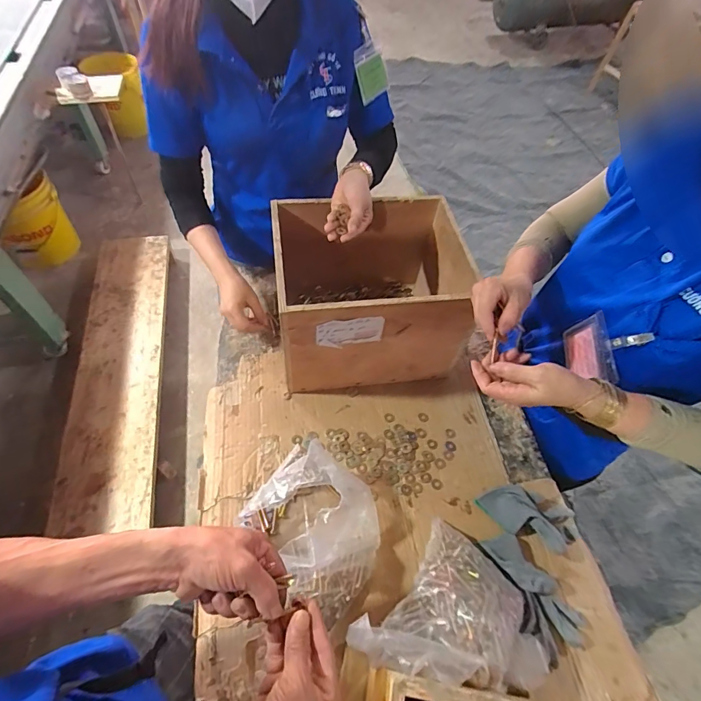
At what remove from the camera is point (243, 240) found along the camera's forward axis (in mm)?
882

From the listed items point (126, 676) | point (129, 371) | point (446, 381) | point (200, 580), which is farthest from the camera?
point (129, 371)

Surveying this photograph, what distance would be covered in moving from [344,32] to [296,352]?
1.773ft

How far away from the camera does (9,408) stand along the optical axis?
1.54m

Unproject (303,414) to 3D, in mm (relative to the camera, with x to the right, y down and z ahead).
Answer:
(-86, 117, 734)

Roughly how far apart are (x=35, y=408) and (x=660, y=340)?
1.96 m

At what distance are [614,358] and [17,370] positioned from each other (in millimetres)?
1927

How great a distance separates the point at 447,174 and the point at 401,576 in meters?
2.37

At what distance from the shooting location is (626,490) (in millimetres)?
1393

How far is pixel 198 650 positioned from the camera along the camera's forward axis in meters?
0.54

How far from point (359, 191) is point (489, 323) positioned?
1.050 ft

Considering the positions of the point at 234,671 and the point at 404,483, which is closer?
the point at 234,671

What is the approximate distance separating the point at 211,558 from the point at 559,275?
1.951 ft

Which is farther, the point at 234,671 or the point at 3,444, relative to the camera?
the point at 3,444

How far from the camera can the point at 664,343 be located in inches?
19.03

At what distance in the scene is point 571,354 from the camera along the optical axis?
58.9 cm

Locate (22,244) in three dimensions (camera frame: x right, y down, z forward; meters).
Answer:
(-1.351, -0.436, 1.662)

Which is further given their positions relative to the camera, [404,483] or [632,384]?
[404,483]

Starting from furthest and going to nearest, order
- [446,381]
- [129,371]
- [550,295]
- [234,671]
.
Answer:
[129,371] > [446,381] > [550,295] > [234,671]

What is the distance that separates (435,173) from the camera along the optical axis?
2424 mm

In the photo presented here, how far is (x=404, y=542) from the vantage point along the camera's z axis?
62.7 cm

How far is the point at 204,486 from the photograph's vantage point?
66.1 cm

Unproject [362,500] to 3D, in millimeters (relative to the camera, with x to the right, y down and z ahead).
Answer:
(20, 239, 642)
